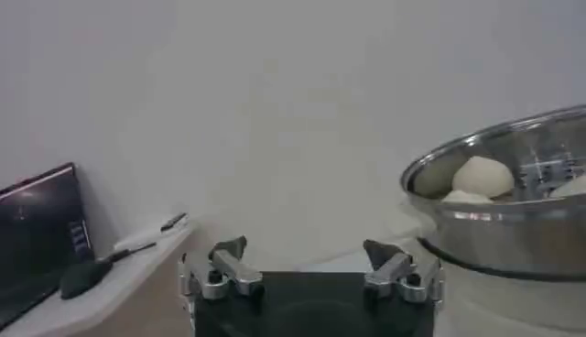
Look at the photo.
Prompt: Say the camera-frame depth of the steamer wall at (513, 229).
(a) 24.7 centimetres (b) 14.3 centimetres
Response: a

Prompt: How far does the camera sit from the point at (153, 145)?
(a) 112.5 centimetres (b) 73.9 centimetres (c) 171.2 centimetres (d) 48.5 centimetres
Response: b

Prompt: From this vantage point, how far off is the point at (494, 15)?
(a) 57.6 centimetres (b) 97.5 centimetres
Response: a

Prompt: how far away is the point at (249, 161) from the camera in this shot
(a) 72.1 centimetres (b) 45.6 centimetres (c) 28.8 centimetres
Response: a

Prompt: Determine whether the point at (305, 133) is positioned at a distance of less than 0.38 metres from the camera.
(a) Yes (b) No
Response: b

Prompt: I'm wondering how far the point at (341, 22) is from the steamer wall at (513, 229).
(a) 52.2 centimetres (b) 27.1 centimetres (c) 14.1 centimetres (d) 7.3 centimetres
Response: a

